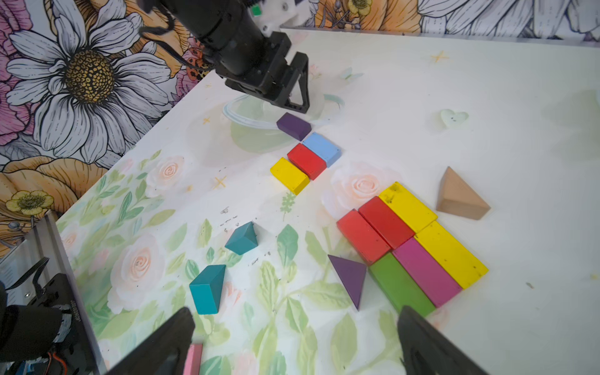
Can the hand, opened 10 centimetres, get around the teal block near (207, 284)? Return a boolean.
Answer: True
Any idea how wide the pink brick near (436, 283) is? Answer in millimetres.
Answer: 29 millimetres
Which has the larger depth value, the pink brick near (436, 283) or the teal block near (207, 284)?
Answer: The teal block
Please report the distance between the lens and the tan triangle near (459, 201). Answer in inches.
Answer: 8.6 inches
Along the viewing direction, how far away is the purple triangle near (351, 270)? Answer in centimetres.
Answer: 21.7 centimetres
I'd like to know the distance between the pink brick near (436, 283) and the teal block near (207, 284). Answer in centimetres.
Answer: 25.2 centimetres
